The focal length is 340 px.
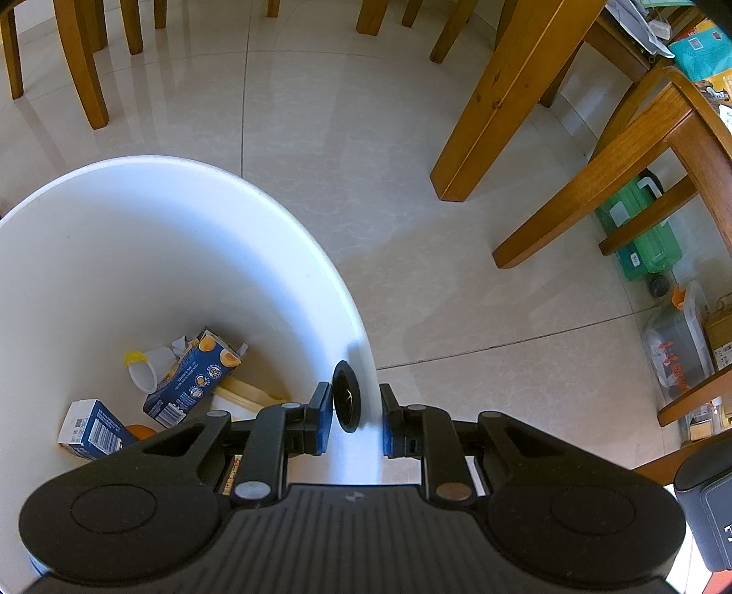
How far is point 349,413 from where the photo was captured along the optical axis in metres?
0.117

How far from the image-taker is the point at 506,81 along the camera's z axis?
323 mm

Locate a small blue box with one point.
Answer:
(89, 430)

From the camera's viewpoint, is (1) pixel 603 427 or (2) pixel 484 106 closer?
(2) pixel 484 106

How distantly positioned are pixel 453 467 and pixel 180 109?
695 mm

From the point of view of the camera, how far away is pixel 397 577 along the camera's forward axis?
0.036 meters

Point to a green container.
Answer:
(660, 247)

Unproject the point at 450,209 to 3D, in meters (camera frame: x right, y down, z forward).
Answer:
(0.143, -0.167, 0.539)

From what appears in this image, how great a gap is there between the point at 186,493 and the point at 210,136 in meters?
0.586

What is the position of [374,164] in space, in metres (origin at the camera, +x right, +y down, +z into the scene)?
(0.016, -0.242, 0.536)

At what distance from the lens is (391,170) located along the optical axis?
0.540 metres

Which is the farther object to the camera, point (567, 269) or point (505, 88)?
point (567, 269)

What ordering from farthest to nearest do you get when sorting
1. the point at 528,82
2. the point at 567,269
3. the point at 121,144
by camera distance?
1. the point at 567,269
2. the point at 121,144
3. the point at 528,82

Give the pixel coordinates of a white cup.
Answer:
(142, 370)

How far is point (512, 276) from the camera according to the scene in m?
0.518

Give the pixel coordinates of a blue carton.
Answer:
(197, 375)

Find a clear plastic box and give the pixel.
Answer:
(677, 347)

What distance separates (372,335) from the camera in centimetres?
42.0

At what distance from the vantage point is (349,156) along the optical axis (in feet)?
1.741

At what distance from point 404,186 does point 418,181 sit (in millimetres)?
32

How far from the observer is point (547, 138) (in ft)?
2.526

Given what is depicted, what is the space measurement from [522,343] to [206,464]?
1.621 ft
